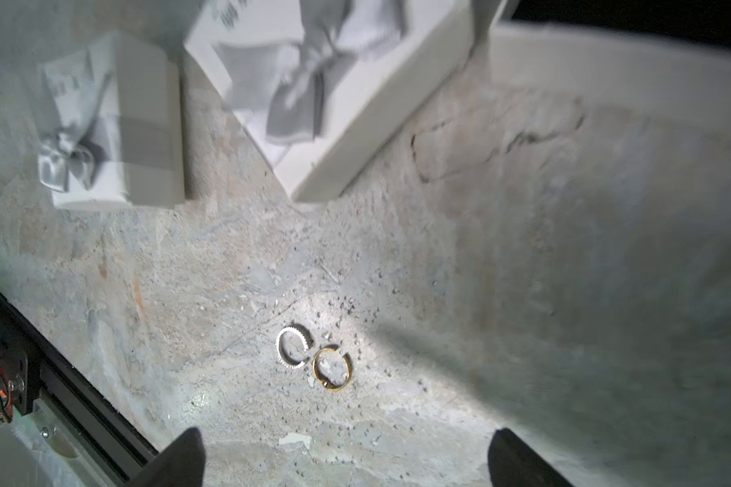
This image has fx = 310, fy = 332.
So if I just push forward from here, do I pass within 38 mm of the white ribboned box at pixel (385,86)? No
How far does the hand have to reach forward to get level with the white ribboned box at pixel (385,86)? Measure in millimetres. 39 mm from the fingertips.
